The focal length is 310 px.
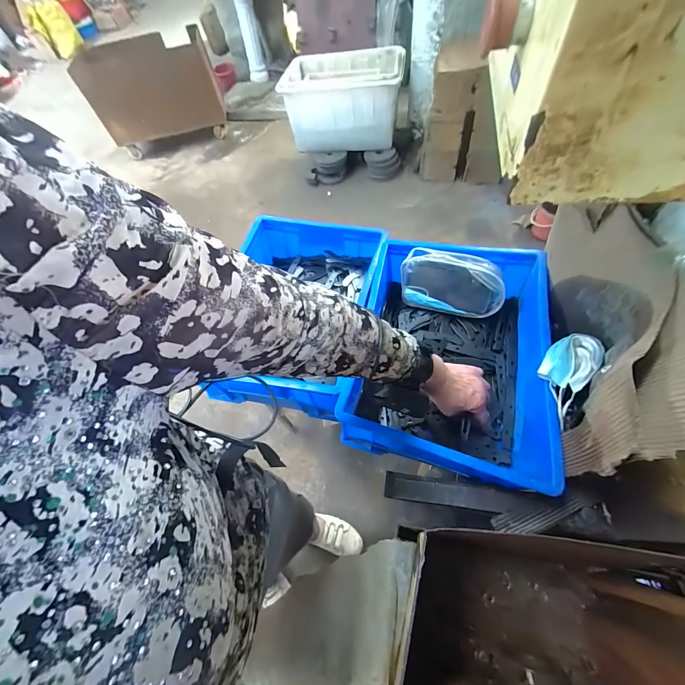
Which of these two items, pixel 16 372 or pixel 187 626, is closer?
pixel 16 372

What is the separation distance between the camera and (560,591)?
409 millimetres

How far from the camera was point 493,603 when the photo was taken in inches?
16.31

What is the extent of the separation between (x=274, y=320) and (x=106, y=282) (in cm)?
10.2

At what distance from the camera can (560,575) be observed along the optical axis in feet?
1.362

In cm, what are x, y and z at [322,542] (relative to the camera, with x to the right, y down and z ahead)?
(-6.6, 65.0, 100.2)

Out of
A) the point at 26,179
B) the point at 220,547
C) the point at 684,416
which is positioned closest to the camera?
the point at 26,179

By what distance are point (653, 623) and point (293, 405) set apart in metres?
0.502

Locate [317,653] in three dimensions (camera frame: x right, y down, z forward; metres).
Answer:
(-0.033, 0.412, 0.409)

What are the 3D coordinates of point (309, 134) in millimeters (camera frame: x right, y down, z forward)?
(-214, -1354, 2010)

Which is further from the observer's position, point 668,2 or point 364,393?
point 364,393

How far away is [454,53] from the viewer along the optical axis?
183.9 centimetres

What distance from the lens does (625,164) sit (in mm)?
223

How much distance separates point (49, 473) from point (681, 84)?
0.376 metres

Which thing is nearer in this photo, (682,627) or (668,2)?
(668,2)

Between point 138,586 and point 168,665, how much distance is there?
0.036 meters

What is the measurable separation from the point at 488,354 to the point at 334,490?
34.84 inches

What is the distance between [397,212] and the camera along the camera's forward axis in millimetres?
2023

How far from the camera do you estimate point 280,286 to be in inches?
9.10

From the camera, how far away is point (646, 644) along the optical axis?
0.296 meters

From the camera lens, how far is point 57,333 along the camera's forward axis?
11.5 centimetres

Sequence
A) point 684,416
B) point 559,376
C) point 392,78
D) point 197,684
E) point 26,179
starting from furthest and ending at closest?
1. point 392,78
2. point 559,376
3. point 684,416
4. point 197,684
5. point 26,179

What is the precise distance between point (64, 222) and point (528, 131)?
0.278m
